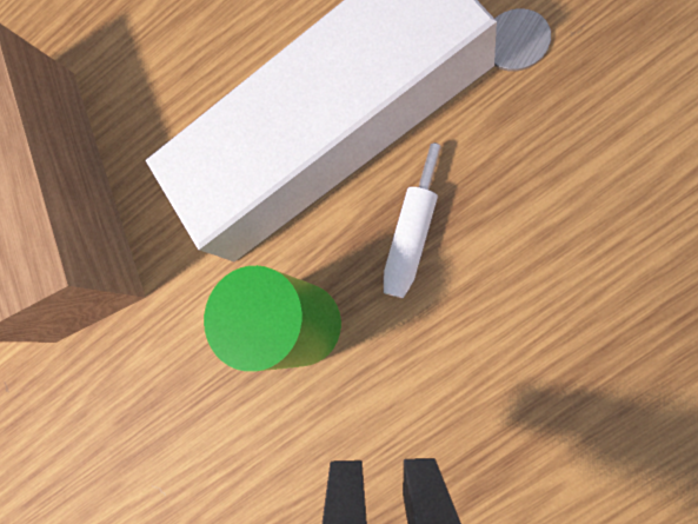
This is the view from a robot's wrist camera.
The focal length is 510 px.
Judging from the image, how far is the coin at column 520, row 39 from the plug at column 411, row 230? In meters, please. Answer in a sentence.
distance from the coin at column 520, row 39 to the plug at column 411, row 230 is roughly 0.079 meters
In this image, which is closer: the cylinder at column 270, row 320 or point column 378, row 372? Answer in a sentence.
Comparing the cylinder at column 270, row 320 with point column 378, row 372, the nearer to the camera is the cylinder at column 270, row 320.
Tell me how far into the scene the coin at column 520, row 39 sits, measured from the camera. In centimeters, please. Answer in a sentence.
The z-distance from the camera to the coin at column 520, row 39 is 18.4 centimeters.
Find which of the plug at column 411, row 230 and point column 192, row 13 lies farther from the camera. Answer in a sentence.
Depth comparison of the plug at column 411, row 230 and point column 192, row 13: the farther is point column 192, row 13.
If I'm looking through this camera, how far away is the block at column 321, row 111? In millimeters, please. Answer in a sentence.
The distance from the camera to the block at column 321, row 111 is 168 millimeters.
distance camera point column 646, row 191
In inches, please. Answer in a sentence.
The depth of point column 646, row 191 is 6.6 inches.
